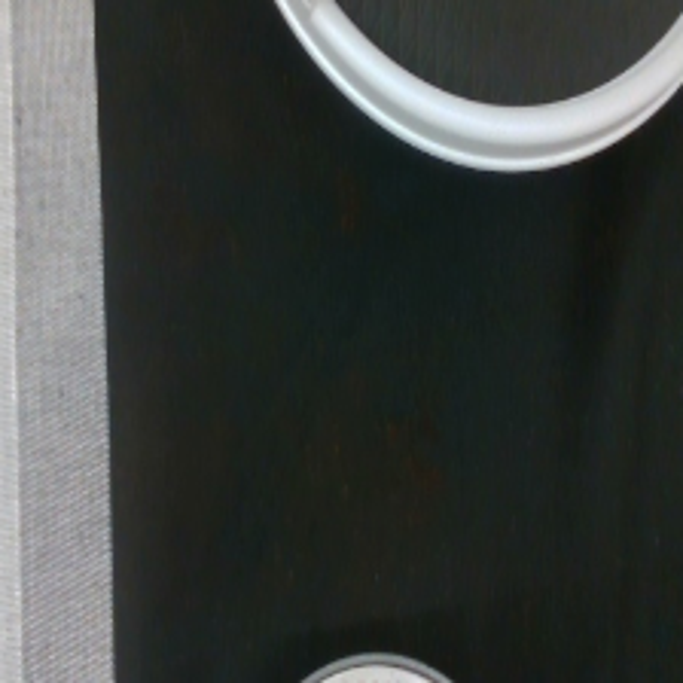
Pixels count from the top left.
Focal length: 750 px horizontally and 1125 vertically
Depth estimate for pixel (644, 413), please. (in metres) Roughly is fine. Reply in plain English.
Pixel (644, 413) sits about 0.39 metres away.

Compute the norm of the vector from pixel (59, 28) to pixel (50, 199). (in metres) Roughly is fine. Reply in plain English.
Roughly 0.06 metres.

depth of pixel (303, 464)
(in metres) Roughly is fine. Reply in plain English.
Close to 0.37 metres.

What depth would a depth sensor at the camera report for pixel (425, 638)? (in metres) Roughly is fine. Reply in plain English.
Approximately 0.37 metres.

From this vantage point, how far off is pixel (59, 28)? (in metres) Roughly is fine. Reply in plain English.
Around 0.39 metres.

